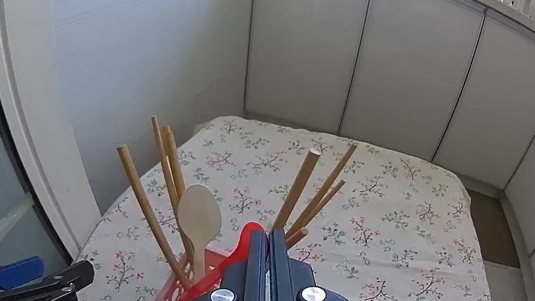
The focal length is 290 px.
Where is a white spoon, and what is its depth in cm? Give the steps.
Position in the image: (199, 215)
Opposite edges: (186, 235), (221, 225)
Span in pixels = √((221 - 186)² + (235 - 225)²) = 36 px
Actual span ≈ 3.0 cm
Distance from the camera = focal length · actual span / span in pixels = 290 · 3.0 / 36 = 24.2 cm
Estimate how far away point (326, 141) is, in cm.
62.2
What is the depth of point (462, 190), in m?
0.55
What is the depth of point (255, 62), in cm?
107.2
